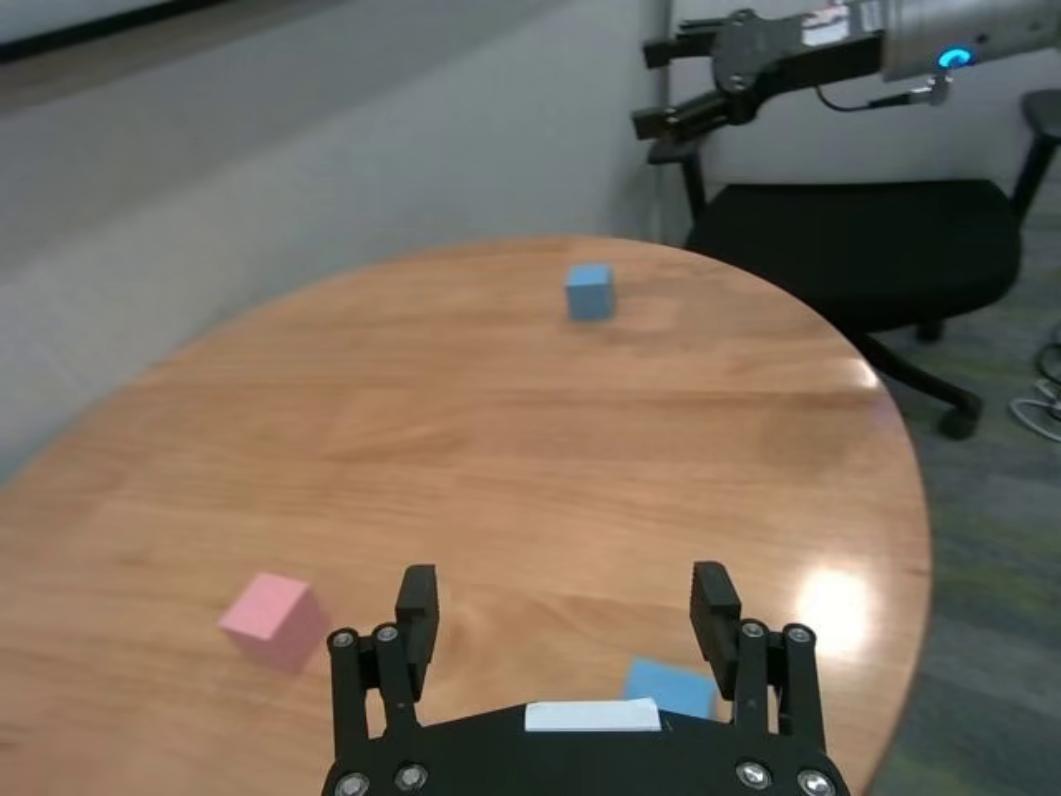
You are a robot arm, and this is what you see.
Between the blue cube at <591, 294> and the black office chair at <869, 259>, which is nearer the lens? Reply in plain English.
The blue cube is nearer.
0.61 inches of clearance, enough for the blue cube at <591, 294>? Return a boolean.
false
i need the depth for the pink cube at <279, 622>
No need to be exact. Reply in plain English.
Around 11 inches.
